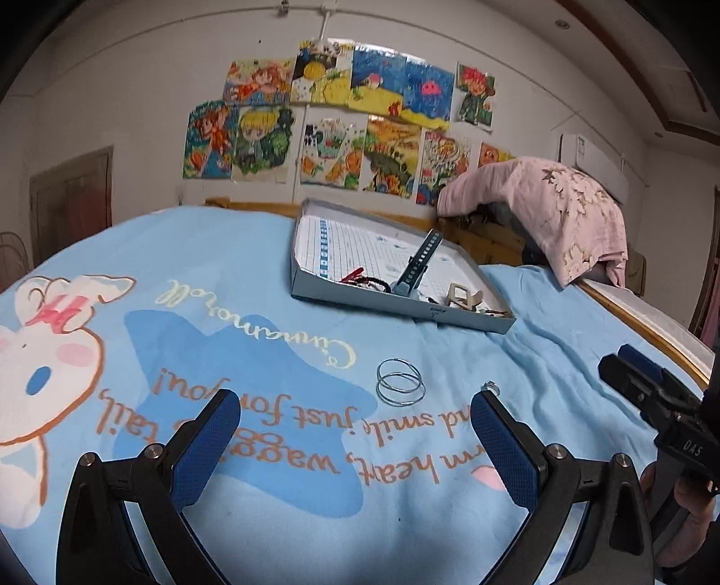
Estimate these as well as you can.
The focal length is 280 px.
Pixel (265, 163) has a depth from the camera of forty-one inches.
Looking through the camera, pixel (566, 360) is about twelve inches away.
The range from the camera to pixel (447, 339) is thirteen inches.
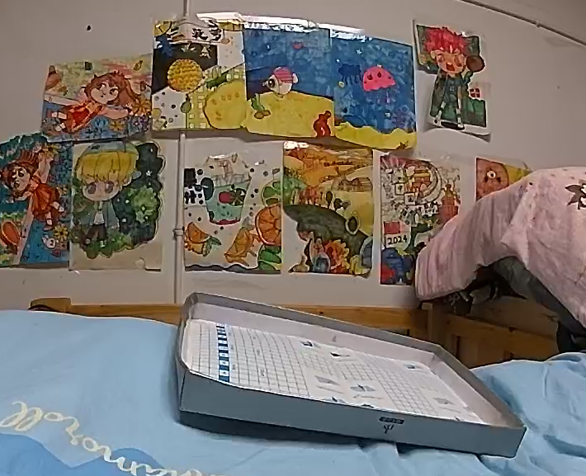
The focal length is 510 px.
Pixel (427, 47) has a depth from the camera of fifty-nine inches.
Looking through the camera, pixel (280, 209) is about fifty-five inches away.
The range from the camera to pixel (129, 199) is fifty-two inches.
